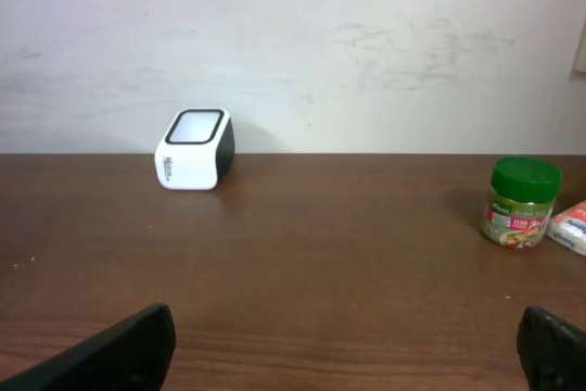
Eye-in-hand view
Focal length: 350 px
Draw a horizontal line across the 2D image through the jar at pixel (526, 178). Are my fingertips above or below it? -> below
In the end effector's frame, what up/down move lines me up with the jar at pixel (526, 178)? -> down 6.0 cm
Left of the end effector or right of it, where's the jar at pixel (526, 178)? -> right
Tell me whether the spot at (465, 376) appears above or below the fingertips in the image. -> below
